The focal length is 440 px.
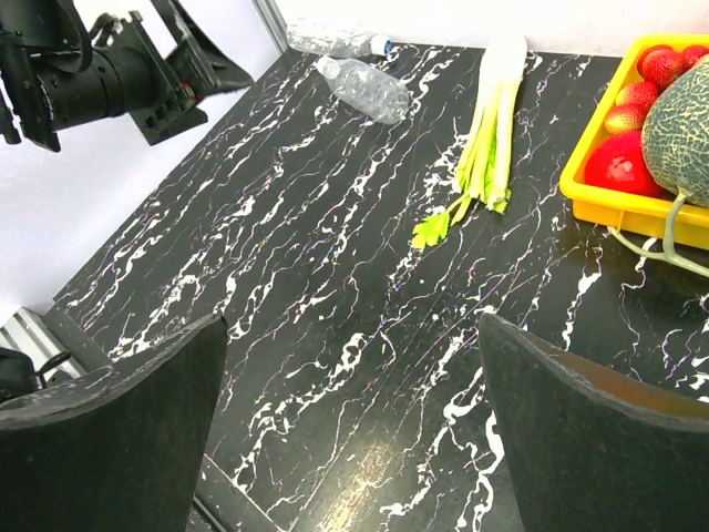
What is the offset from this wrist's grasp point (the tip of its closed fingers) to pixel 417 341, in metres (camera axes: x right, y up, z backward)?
(0.063, -0.056, -0.310)

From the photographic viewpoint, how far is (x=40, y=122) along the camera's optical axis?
0.343 meters

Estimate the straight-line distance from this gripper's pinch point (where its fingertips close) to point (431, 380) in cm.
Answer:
30.6

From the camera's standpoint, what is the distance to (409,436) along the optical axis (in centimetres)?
41.1

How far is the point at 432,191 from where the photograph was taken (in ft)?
1.848

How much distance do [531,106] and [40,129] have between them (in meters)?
0.556

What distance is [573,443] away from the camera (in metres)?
0.085

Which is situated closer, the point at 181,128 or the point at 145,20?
the point at 181,128

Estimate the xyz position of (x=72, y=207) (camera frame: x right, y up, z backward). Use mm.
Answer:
(-489, 108, -733)

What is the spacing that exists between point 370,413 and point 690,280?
12.88 inches

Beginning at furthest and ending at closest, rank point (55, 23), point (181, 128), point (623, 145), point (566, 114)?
point (566, 114) → point (181, 128) → point (623, 145) → point (55, 23)

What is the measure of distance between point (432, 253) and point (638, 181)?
0.216m

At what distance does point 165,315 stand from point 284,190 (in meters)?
0.251

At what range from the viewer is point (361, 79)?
26.88 inches

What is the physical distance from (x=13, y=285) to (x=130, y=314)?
0.252 meters

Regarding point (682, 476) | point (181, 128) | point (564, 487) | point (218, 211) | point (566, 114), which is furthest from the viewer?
point (218, 211)

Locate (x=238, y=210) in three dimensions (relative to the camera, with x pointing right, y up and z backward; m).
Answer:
(-0.187, 0.095, -0.676)

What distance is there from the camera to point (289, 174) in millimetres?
682

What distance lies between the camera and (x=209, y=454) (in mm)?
471

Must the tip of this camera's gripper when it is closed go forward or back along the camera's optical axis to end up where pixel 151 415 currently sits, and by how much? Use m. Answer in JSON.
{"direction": "back", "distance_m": 0.055}

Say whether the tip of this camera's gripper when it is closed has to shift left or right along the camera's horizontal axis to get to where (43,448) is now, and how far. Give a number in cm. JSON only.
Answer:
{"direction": "left", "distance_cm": 4.4}

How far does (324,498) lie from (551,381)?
1.228 feet

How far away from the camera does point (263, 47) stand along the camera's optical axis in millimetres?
907

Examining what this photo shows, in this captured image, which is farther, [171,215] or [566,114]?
[171,215]

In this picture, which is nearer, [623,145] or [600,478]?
[600,478]

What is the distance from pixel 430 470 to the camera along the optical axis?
15.30 inches

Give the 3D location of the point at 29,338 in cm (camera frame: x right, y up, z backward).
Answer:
(-52.6, -10.8, -68.5)
